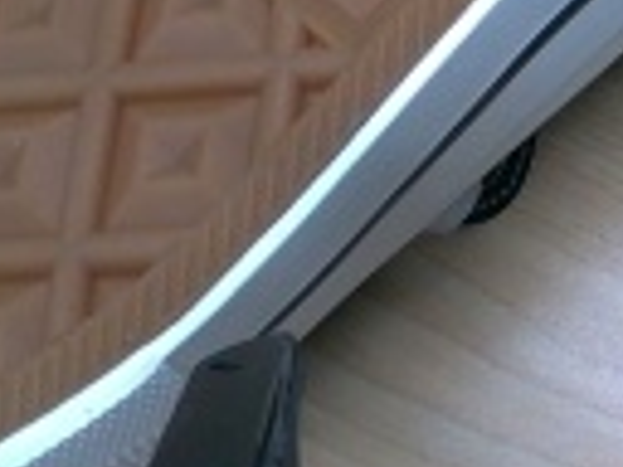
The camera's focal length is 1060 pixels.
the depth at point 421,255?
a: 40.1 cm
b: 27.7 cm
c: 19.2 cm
c
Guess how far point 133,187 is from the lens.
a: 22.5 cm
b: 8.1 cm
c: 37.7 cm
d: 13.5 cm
d
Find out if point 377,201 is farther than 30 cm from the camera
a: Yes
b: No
b
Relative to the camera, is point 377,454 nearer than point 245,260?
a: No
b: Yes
a
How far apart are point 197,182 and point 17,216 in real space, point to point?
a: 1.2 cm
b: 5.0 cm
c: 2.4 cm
c
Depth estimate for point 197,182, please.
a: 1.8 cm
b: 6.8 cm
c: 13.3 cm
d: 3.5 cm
c
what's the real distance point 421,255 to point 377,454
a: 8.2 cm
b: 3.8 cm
b
